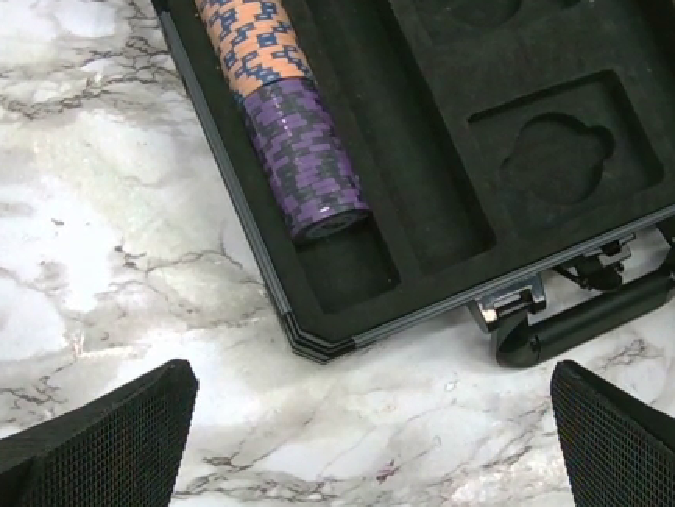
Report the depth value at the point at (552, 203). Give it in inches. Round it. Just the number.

13

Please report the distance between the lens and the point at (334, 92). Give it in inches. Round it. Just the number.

12

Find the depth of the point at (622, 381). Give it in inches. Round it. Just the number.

14

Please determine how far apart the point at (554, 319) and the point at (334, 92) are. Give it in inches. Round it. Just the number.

7

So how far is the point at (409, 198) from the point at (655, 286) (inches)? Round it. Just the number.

6

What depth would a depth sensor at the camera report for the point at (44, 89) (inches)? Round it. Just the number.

14

